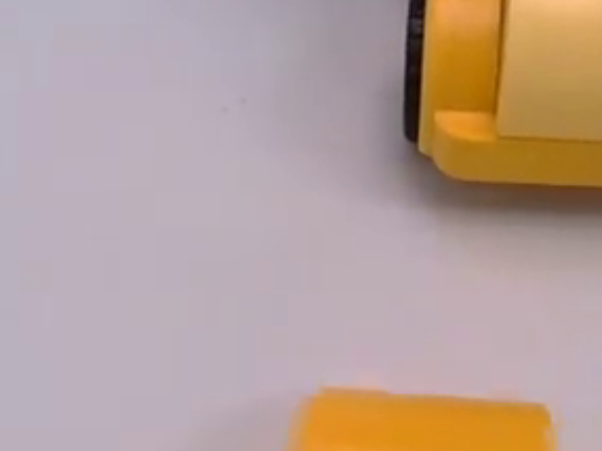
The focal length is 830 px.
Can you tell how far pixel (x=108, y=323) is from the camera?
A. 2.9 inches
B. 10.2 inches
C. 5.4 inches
C. 5.4 inches

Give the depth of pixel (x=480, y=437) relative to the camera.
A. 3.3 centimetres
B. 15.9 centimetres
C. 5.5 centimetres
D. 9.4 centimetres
D. 9.4 centimetres

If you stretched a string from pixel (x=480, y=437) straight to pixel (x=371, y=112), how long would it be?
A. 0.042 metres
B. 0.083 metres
B. 0.083 metres

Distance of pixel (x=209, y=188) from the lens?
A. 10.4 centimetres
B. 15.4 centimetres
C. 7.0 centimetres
B. 15.4 centimetres

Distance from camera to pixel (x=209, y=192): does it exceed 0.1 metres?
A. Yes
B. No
A. Yes

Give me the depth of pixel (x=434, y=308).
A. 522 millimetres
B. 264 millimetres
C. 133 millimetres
C. 133 millimetres

